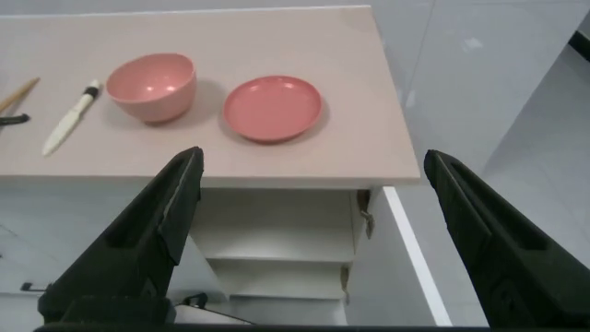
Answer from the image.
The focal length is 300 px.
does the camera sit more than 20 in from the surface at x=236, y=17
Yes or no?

Yes.

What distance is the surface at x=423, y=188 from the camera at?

131.7 cm.

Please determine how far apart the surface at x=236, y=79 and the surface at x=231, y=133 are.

16.1 cm.

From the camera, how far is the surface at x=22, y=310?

109.0 cm.

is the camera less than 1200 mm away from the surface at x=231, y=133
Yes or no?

Yes.

